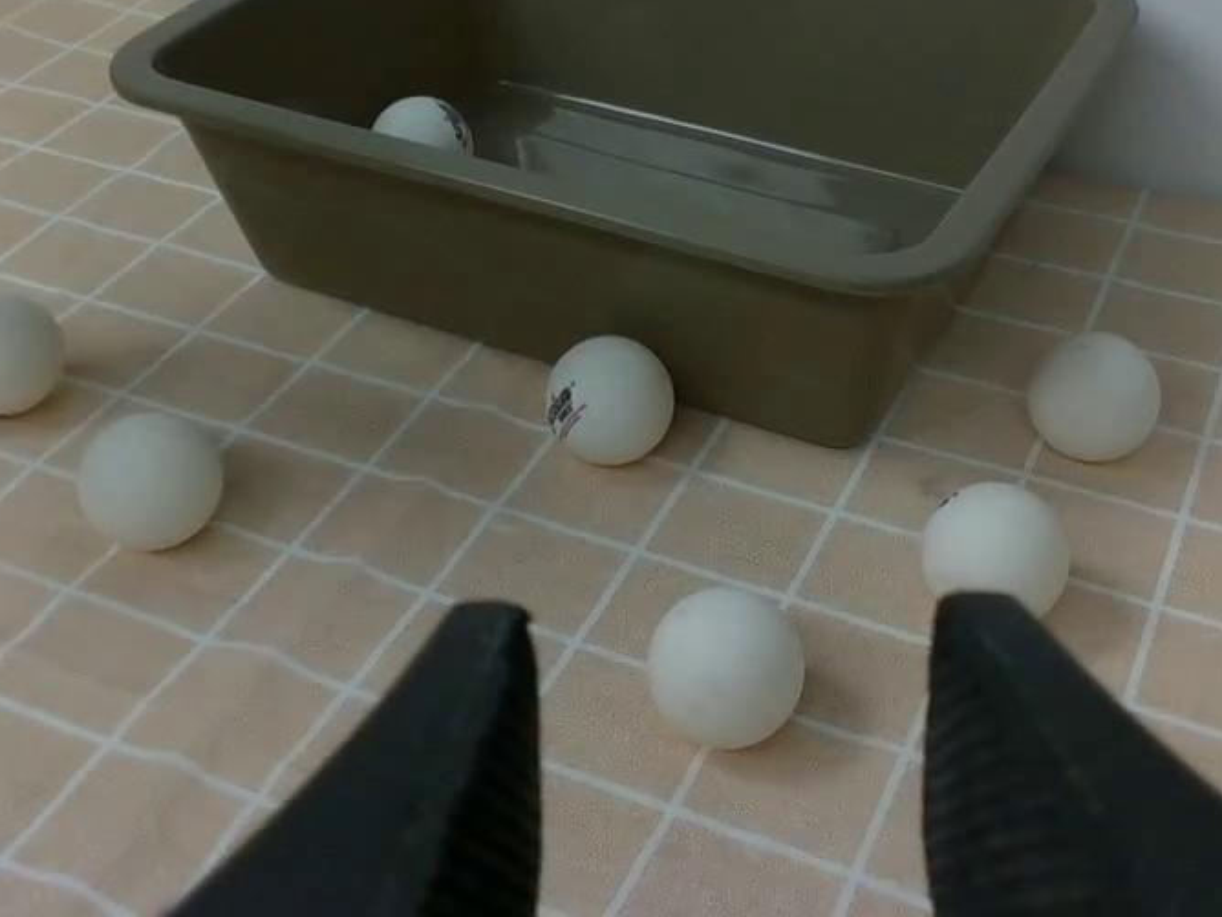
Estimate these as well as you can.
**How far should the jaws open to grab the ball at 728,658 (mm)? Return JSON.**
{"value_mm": 40}

